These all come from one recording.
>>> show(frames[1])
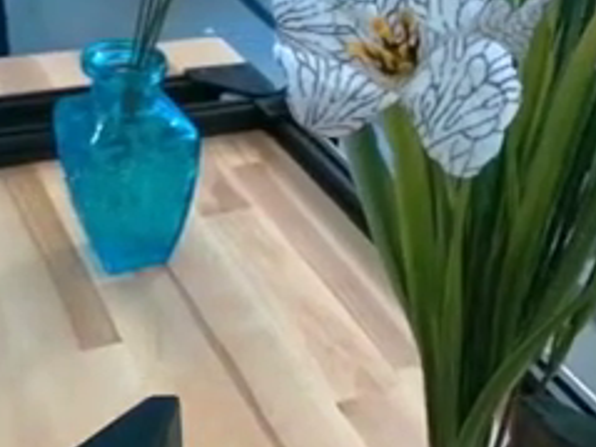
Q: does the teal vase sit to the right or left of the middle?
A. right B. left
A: B
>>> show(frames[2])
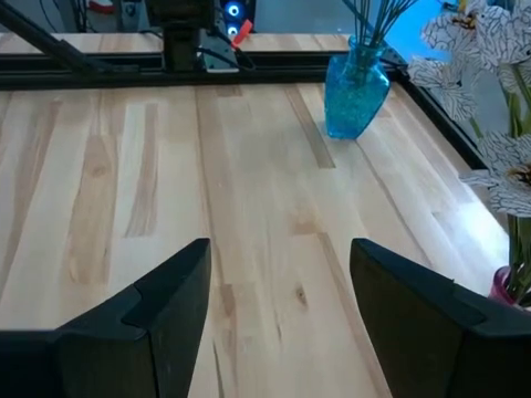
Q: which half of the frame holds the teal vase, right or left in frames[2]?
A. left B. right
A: B
